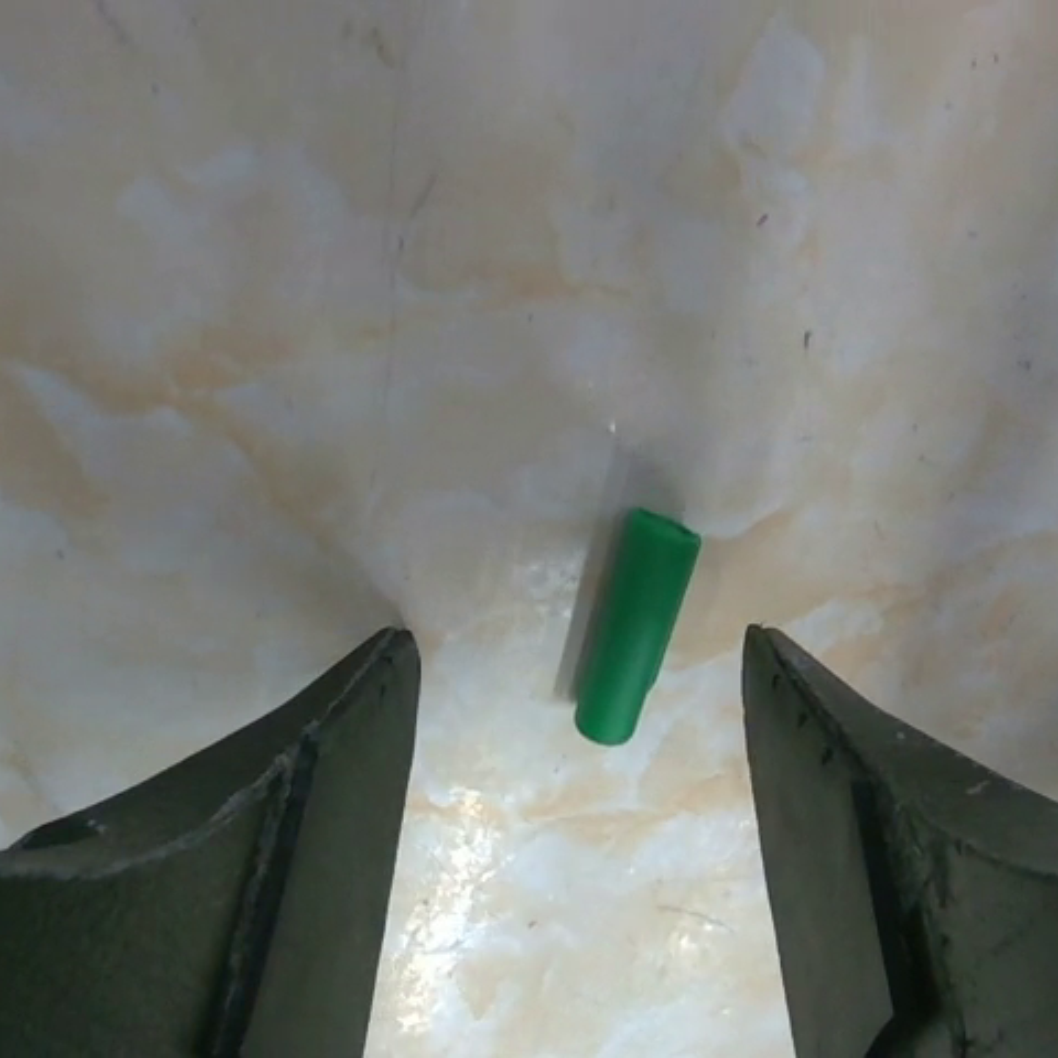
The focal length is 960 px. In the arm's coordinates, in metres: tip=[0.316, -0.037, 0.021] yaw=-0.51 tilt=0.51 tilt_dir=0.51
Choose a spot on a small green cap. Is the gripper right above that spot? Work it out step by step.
Small green cap: at (635, 624)
Spot straight below the gripper: (557, 615)
Gap right in the image ≈ 0.011 m
Gap up in the image ≈ 0.001 m
Image right, in the arm's axes = (cos(yaw), sin(yaw)) = (cos(-0.51), sin(-0.51)) = (0.873, -0.488)
Image up, in the arm's axes = (-sin(yaw), cos(yaw)) = (0.488, 0.873)
Move = gap right · image right + gap up · image up = 0.011 · (0.873, -0.488) + 0.001 · (0.488, 0.873) = (0.010, -0.004) m
Goal = tip + move = (0.316, -0.037) + (0.010, -0.004) = (0.326, -0.041) m
Distance to move = √(0.010² + (-0.004)²) = 0.011 m
Lined up (within 0.02 m)? 0.011 < 0.02, so yes
